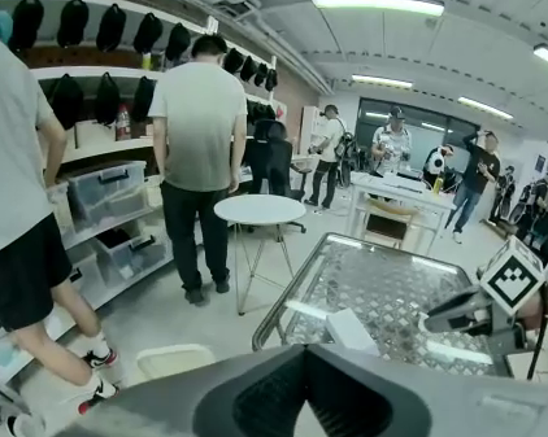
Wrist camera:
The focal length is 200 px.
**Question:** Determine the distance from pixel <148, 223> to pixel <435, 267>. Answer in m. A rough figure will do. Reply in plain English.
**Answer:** Taking depth into account, pixel <148, 223> and pixel <435, 267> are 1.7 m apart.

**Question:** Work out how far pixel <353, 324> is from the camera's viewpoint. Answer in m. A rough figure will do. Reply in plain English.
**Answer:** Along the camera's viewing axis, pixel <353, 324> is 0.3 m out.

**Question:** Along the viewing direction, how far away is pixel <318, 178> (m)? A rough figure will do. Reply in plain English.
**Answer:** The distance between the lens and pixel <318, 178> is 3.0 m.

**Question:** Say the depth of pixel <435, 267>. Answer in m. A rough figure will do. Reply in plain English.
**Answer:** The camera depth at pixel <435, 267> is 0.6 m.

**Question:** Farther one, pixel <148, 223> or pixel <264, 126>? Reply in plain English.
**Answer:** Out of pixel <148, 223> and pixel <264, 126>, the one further from the camera is pixel <264, 126>.

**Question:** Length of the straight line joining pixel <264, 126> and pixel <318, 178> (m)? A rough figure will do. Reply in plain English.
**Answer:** The vector from pixel <264, 126> to pixel <318, 178> has a length of 1.5 m.

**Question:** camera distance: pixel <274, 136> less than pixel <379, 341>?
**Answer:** no

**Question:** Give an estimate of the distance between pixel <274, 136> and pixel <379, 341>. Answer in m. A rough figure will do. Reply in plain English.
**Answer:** Pixel <274, 136> and pixel <379, 341> are 1.7 m apart.

